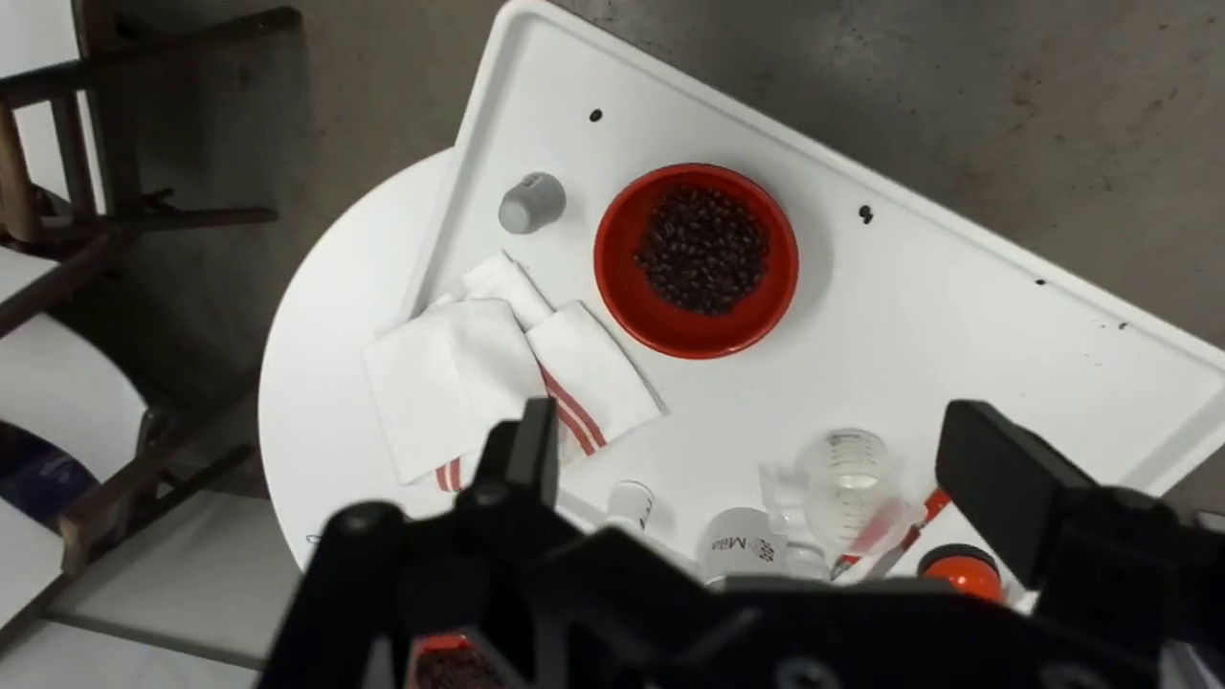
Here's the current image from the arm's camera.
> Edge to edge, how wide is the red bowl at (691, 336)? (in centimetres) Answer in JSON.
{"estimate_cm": 16.2}
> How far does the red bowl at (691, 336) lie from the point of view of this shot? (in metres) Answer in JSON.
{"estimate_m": 0.605}
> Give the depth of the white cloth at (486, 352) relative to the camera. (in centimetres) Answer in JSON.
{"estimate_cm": 64.8}
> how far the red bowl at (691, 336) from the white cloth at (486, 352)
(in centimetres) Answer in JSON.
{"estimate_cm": 19.0}
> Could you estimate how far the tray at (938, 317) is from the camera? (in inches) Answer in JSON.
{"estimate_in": 23.0}
